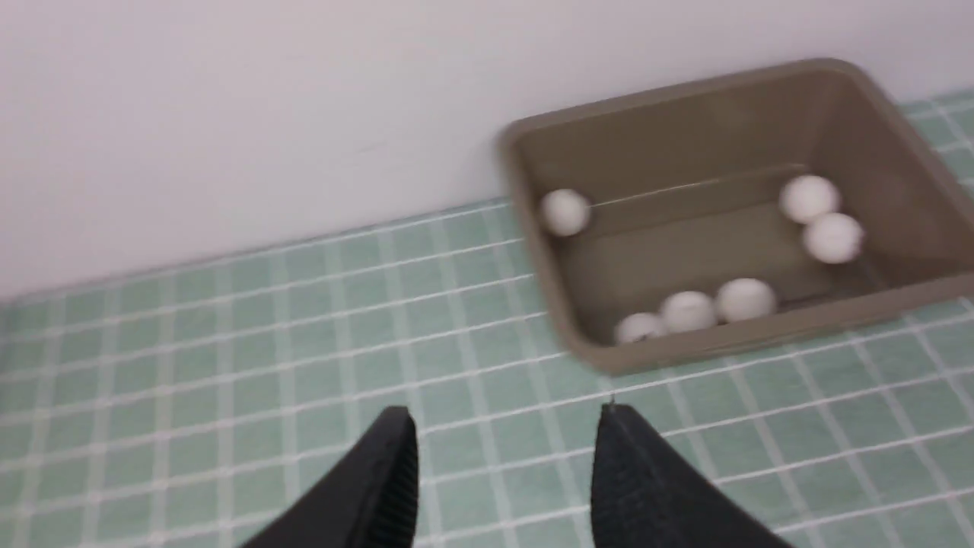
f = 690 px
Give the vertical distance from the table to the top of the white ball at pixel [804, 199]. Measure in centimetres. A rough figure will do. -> 4
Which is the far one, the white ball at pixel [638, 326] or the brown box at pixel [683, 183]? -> brown box
